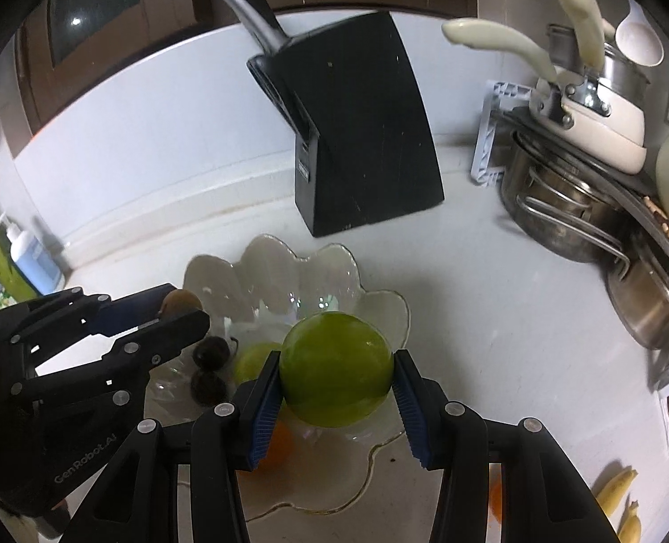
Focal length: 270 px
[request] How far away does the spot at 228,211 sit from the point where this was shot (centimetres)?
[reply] Roughly 35.9 cm from the viewpoint.
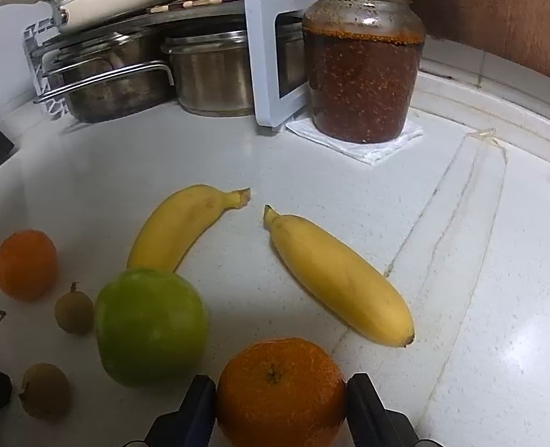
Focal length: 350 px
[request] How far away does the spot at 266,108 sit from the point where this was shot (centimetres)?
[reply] Roughly 28.9 cm from the viewpoint.
